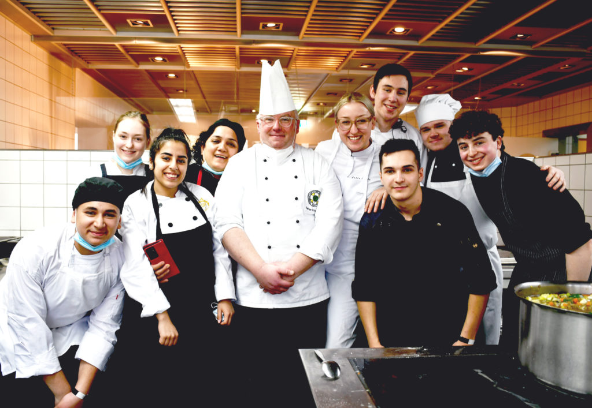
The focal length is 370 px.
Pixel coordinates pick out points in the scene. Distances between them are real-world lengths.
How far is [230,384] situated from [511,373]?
4.10 feet

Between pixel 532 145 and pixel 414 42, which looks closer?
pixel 414 42

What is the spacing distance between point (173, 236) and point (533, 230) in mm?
1541

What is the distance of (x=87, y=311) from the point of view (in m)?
1.60

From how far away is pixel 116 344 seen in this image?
1.60 metres

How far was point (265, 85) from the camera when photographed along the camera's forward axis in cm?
176

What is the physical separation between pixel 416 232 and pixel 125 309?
1.35 meters

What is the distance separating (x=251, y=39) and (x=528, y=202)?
149 inches

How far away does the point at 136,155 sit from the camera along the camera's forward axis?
1.98m

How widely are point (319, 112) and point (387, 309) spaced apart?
156 inches

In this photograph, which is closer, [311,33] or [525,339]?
[525,339]

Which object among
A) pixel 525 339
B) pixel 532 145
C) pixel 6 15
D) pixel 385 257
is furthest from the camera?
pixel 532 145

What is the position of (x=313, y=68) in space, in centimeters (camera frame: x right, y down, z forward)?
(25, -195, 529)

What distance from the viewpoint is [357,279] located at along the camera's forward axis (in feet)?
5.10

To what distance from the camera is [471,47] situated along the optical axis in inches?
179

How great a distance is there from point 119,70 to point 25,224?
9.97 ft

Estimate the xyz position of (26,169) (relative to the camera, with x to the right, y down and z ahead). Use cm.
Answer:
(-235, -30, 319)

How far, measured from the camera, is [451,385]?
774mm

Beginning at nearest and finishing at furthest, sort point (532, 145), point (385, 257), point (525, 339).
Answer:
point (525, 339)
point (385, 257)
point (532, 145)

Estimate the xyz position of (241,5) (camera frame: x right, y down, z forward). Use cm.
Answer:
(-55, -201, 369)

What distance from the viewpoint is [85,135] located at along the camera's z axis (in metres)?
4.64

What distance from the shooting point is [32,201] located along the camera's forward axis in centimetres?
319
